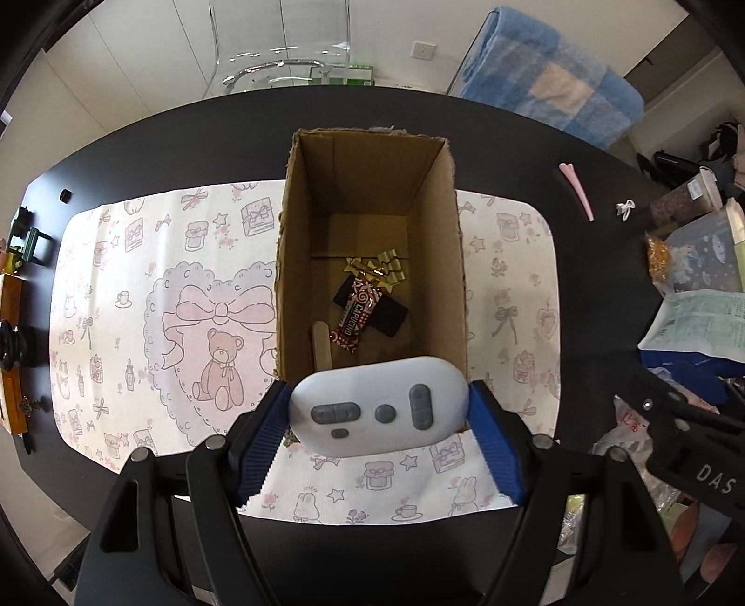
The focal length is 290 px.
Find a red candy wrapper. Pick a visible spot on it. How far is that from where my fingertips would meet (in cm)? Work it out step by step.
Where the fingertips would meet: at (378, 383), depth: about 13.1 cm
Red candy wrapper: at (366, 295), depth: about 26.1 cm
Ahead = object depth - fingertip depth = 26.1 - 13.1 = 13.0 cm
Right of the fingertips: about -1.1 cm
Down from the fingertips: about -4.6 cm
Straight-line distance = sqrt(ahead^2 + right^2 + down^2) = sqrt(13.0^2 + (-1.1)^2 + (-4.6)^2) = 13.8 cm
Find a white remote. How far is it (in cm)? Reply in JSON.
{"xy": [412, 402], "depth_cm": 10.0}
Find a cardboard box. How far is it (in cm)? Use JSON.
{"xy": [363, 194], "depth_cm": 25.1}
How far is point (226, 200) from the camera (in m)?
0.285
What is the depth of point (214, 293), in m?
0.272
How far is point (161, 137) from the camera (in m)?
0.283
